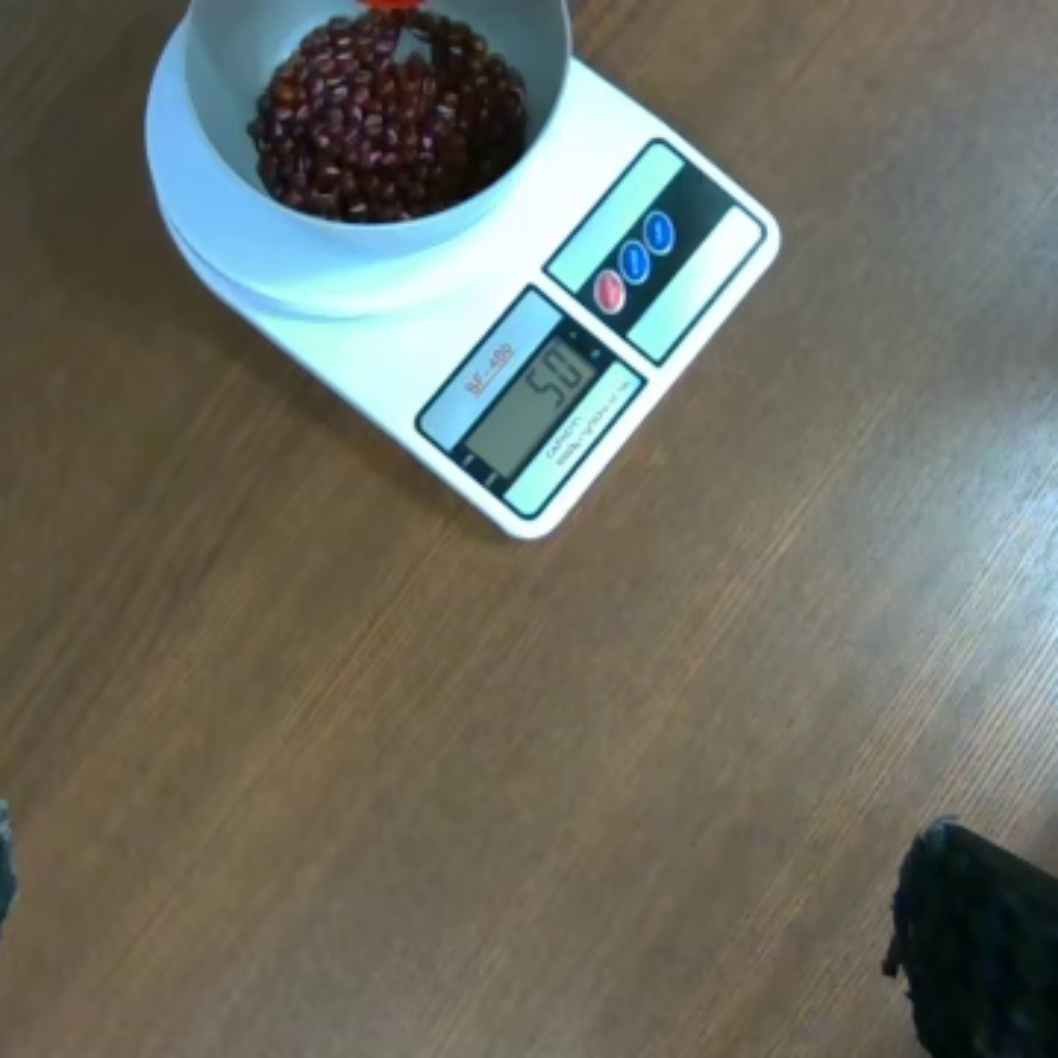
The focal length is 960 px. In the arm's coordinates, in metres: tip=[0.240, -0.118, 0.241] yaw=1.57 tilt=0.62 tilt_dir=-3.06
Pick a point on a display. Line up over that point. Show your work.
Display: at (556, 380)
Going straight down, the gripper lands at: (507, 737)
Error right in the image ≈ 0.018 m
Error up in the image ≈ 0.126 m
Image right, in the arm's axes = (cos(yaw), sin(yaw)) = (cos(1.57), sin(1.57)) = (0.001, 1.000)
Image up, in the arm's axes = (-sin(yaw), cos(yaw)) = (-1.000, 0.001)
Move = error right · image right + error up · image up = 0.018 · (0.001, 1.000) + 0.126 · (-1.000, 0.001) = (-0.126, 0.018) m
Goal = tip + move = (0.240, -0.118) + (-0.126, 0.018) = (0.114, -0.100) m
Length of the move = √((-0.126)² + 0.018²) = 0.127 m
Lined up already (within 0.02 m)? 0.127 ≥ 0.02, so no
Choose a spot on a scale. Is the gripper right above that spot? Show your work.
Scale: at (509, 339)
Going straight down, the gripper lands at: (507, 737)
Error right in the image ≈ 0.001 m
Error up in the image ≈ 0.141 m
Image right, in the arm's axes = (cos(yaw), sin(yaw)) = (cos(1.57), sin(1.57)) = (0.001, 1.000)
Image up, in the arm's axes = (-sin(yaw), cos(yaw)) = (-1.000, 0.001)
Move = error right · image right + error up · image up = 0.001 · (0.001, 1.000) + 0.141 · (-1.000, 0.001) = (-0.141, 0.001) m
Goal = tip + move = (0.240, -0.118) + (-0.141, 0.001) = (0.099, -0.117) m
Length of the move = √((-0.141)² + 0.001²) = 0.141 m
Lined up (within 0.02 m)? 0.141 ≥ 0.02, so no
